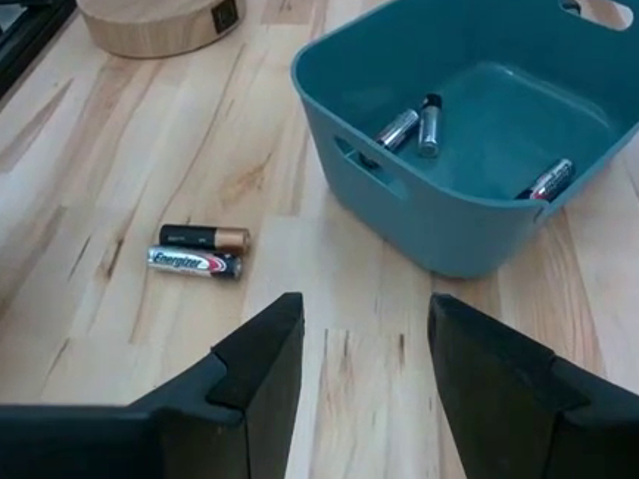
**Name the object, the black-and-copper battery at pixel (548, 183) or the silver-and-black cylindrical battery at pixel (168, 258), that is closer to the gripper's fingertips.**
The silver-and-black cylindrical battery.

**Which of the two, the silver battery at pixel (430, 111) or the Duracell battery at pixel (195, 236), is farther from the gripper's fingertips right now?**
The silver battery.

